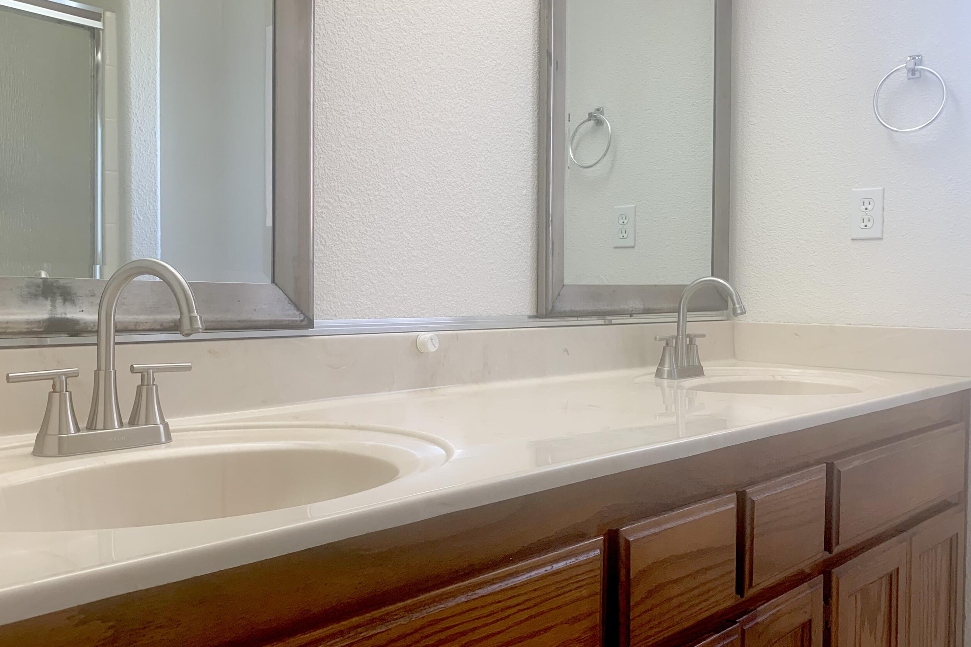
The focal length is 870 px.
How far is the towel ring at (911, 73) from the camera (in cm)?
191.7
